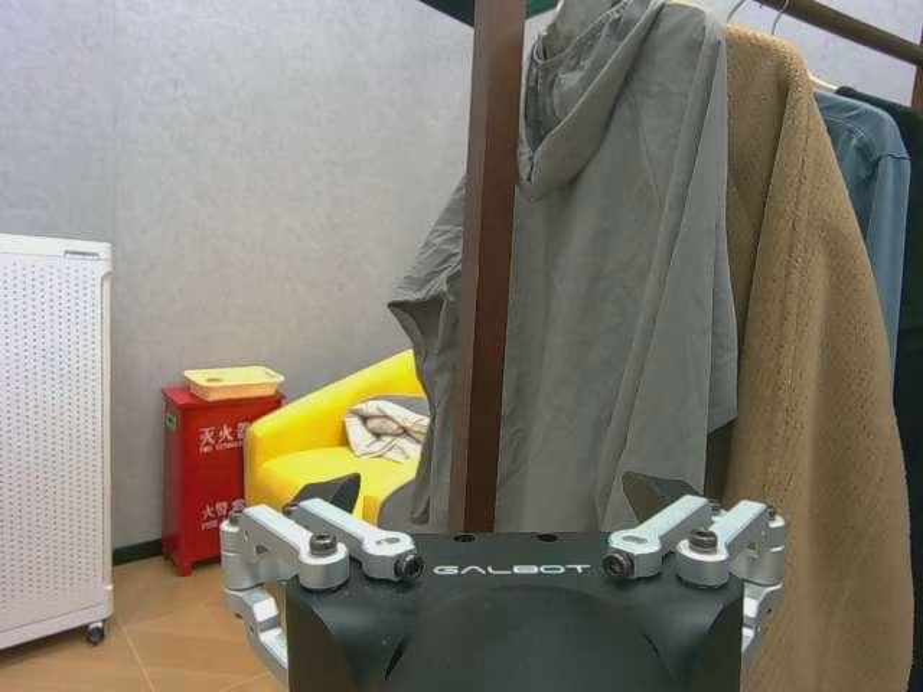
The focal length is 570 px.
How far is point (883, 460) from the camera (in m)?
0.413
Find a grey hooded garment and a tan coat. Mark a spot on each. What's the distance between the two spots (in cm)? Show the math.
Grey hooded garment: at (620, 381), depth: about 45.9 cm
Tan coat: at (815, 446), depth: about 42.4 cm
Gap across the image: about 14.5 cm
Depth gap = 45.9 - 42.4 = 3.5 cm
Straight-line distance = sqrt(gap across the image^2 + depth gap^2) = sqrt(14.5^2 + 3.5^2) = 14.9 cm
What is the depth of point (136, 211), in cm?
179.8
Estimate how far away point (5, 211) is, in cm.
158.2
